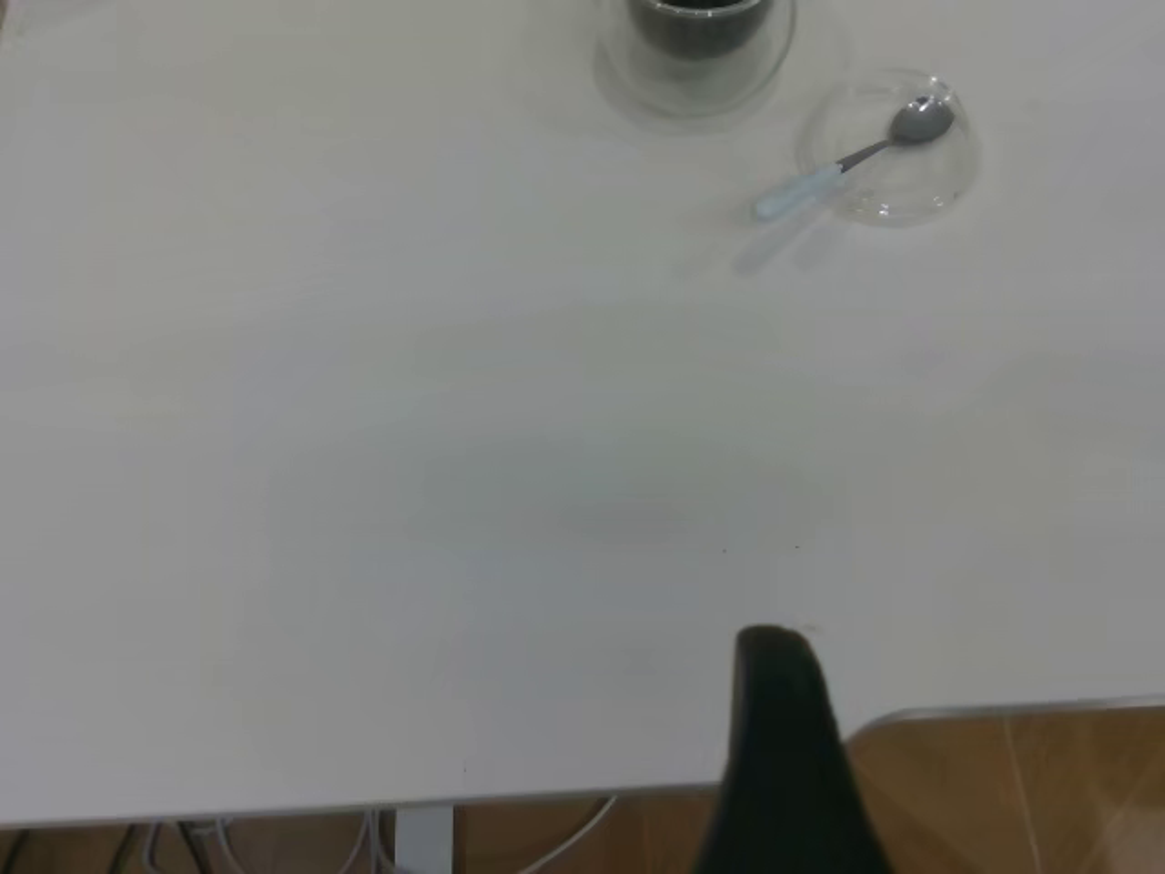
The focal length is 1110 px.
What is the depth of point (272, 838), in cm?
135.5
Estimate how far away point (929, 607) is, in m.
0.47
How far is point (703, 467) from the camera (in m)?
0.50
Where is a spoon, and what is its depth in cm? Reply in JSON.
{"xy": [923, 119], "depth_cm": 57.9}
